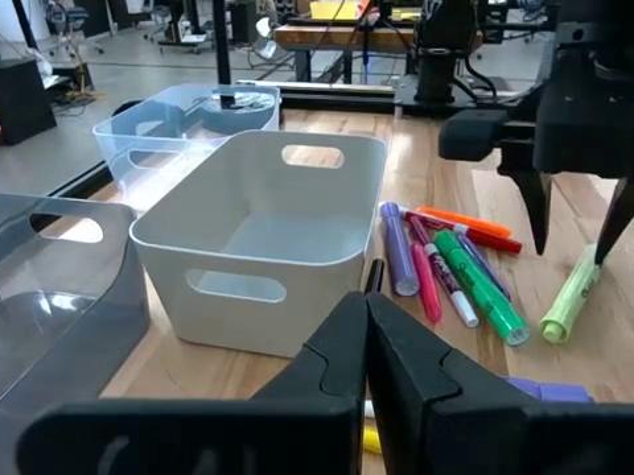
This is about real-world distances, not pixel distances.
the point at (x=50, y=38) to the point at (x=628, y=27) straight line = 482 cm.
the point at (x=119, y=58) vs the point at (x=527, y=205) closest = The point at (x=527, y=205).
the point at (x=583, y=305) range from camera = 33 cm.
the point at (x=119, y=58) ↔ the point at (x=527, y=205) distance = 479 cm.
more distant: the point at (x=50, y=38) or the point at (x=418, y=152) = The point at (x=50, y=38).
